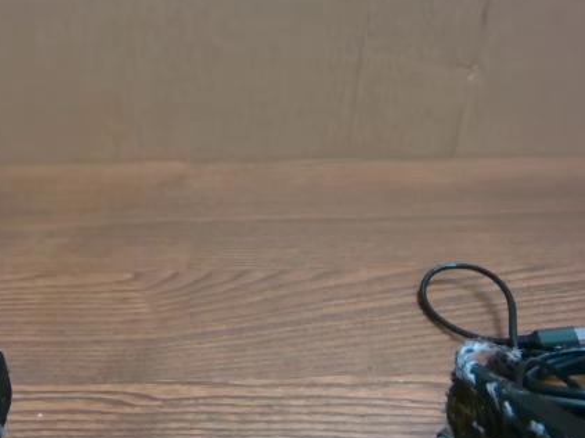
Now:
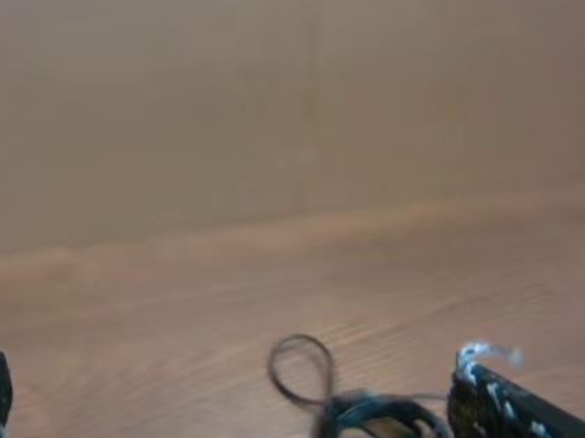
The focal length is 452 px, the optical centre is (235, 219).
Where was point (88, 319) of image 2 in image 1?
[202, 223]
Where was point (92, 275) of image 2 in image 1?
[209, 186]
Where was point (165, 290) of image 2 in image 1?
[290, 208]
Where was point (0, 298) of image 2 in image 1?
[114, 195]
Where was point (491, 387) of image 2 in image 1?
on the gripper
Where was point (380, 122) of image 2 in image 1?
[577, 45]
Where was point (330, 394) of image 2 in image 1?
[507, 338]
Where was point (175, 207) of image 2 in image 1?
[307, 129]
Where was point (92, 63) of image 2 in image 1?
out of view
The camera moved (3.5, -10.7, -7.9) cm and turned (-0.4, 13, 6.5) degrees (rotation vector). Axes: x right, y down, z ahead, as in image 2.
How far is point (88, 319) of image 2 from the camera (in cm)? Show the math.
In image 1: (202, 223)
Lens distortion: small
Corrected for the turn = (202, 223) rotated by (0.4, -13, -6.5) degrees = (96, 230)
Parallax in y = 230 - 319 = -89 px
Pixels from centre = 230 - 219 = 11 px
Depth = (focal length · move down - pixels from centre · move ahead) / parallax = (452 · (-10.7) - 11 · (-7.9)) / (-89) = (-4836.4 - (-86.9)) / (-89) = -4749.5 / (-89) = 53.4 cm
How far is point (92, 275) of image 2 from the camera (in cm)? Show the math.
In image 1: (209, 186)
Lens distortion: small
Corrected for the turn = (209, 186) rotated by (0.4, -13, -6.5) degrees = (99, 191)
Parallax in y = 191 - 275 = -84 px
Pixels from centre = 191 - 219 = -28 px
Depth = (focal length · move down - pixels from centre · move ahead) / parallax = (452 · (-10.7) - (-28) · (-7.9)) / (-84) = (-4836.4 - 221.2) / (-84) = -5057.6 / (-84) = 60.2 cm
